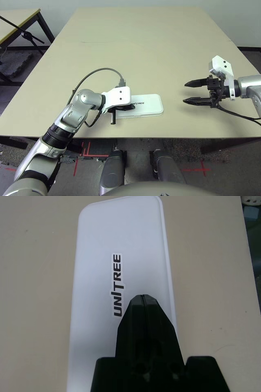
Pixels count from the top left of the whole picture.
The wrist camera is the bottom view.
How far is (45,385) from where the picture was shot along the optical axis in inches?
5.86

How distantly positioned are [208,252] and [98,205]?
114 millimetres

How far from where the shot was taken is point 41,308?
16.8cm

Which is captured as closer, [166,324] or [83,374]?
[166,324]

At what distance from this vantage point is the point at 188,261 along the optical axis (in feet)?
0.500

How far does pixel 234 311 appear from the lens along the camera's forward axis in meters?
0.133

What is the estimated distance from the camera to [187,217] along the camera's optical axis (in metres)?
0.165

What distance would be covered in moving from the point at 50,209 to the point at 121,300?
0.169 m

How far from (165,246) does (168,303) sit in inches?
1.95

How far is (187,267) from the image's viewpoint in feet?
0.495

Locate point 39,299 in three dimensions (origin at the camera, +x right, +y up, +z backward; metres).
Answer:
(-0.098, -0.005, -0.172)

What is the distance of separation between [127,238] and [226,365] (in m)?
0.130

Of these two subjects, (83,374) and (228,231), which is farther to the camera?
(228,231)

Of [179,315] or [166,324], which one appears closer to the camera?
[166,324]

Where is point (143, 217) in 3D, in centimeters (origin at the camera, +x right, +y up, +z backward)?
(1.1, 6.9, -14.3)

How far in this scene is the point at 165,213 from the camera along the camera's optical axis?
17.2 cm

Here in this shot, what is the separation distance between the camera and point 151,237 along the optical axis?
5.45 inches
